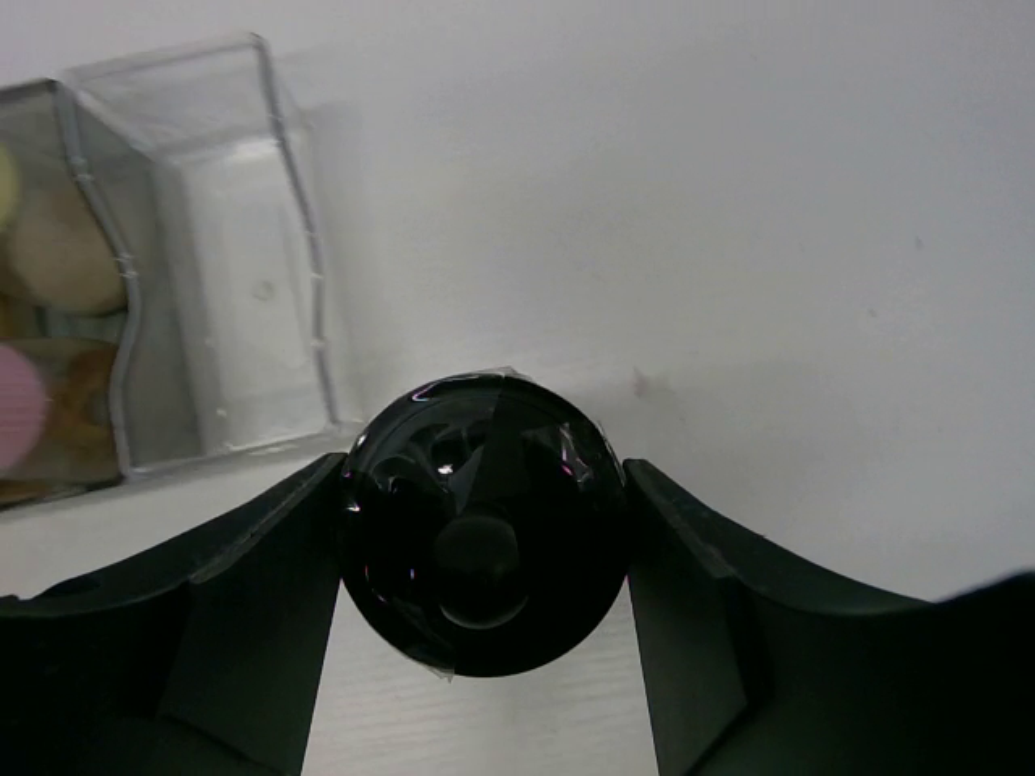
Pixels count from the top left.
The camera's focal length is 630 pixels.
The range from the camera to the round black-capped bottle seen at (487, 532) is 12 centimetres.
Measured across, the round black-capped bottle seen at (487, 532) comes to 6 centimetres.
